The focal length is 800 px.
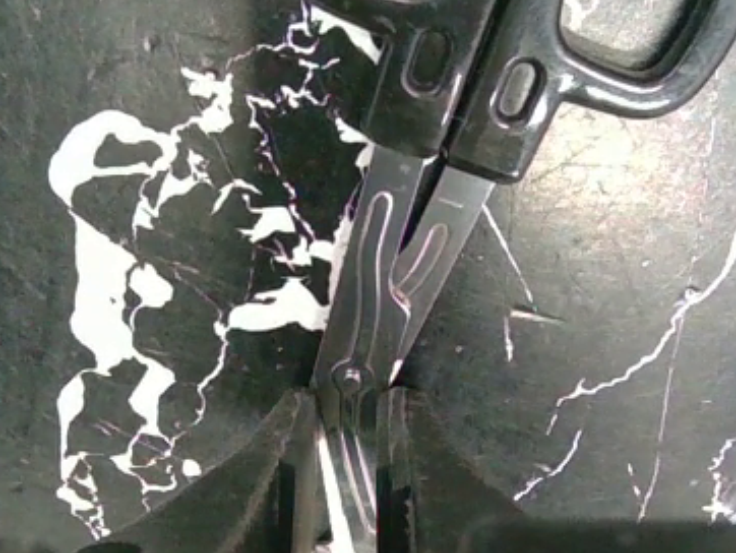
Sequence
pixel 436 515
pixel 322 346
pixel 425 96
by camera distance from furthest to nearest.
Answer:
pixel 322 346 > pixel 425 96 > pixel 436 515

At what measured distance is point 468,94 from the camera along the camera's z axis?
0.115 meters

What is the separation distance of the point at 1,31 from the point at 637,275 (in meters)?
0.105

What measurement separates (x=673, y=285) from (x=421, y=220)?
45 millimetres

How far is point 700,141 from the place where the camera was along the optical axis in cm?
11.9

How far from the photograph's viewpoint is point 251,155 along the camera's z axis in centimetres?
12.5

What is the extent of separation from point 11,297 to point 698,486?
13.5cm

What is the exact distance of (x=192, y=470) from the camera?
162 mm

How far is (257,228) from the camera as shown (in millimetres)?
132

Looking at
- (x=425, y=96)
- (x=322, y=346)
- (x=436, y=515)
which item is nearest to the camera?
(x=436, y=515)

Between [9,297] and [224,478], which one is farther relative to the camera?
[9,297]

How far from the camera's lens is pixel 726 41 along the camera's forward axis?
10.8 centimetres

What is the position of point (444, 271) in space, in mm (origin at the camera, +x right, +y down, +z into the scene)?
(12, -1, 131)

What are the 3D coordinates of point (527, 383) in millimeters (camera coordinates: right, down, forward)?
(29, 20, 145)

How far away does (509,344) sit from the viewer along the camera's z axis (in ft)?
0.462

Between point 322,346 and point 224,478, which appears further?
point 322,346

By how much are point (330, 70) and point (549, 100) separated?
1.25 inches

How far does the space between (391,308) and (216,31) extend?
51 millimetres

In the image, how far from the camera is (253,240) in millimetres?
133

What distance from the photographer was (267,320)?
141mm

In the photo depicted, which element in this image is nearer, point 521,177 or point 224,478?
point 224,478

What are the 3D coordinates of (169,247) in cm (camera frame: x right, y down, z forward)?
(-3.3, -0.5, 13.5)
